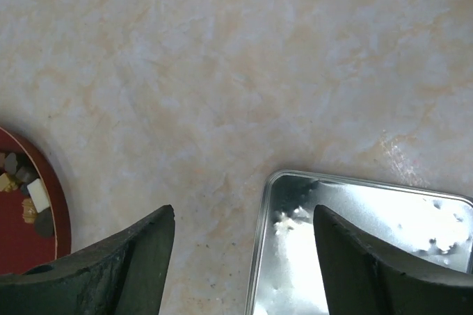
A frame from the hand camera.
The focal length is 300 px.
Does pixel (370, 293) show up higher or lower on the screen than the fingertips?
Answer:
Lower
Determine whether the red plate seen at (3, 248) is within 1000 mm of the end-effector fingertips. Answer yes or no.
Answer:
Yes
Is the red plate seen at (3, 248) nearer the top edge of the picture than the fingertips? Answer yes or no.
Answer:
No
